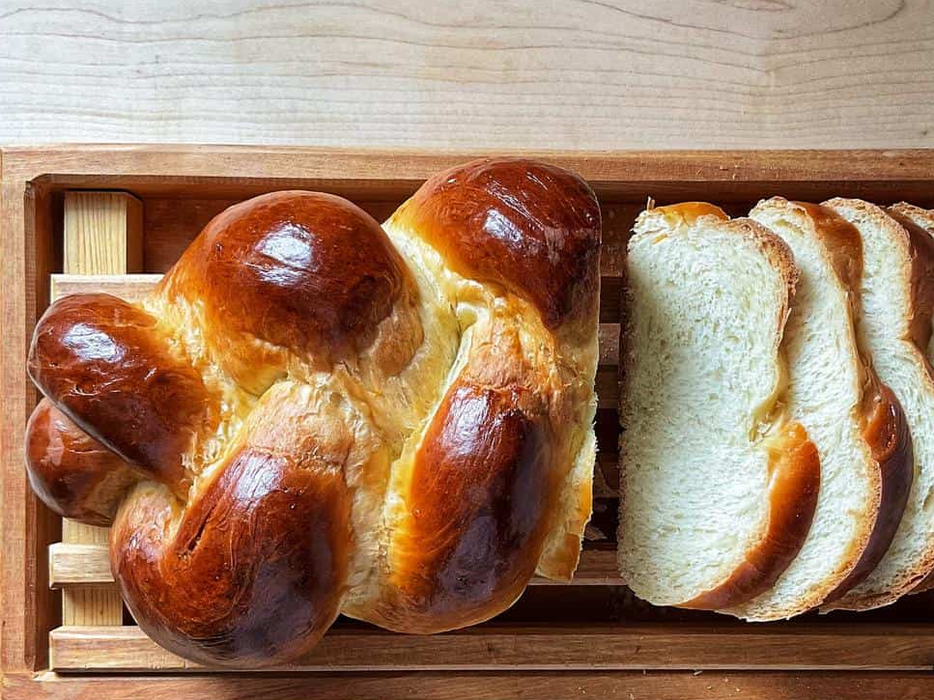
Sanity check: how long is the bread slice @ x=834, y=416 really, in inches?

5.0 inches

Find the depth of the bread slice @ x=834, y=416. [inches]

20.0 inches

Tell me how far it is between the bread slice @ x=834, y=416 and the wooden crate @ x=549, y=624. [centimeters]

13.7 centimeters

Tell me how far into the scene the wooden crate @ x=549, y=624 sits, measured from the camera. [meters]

0.571 meters

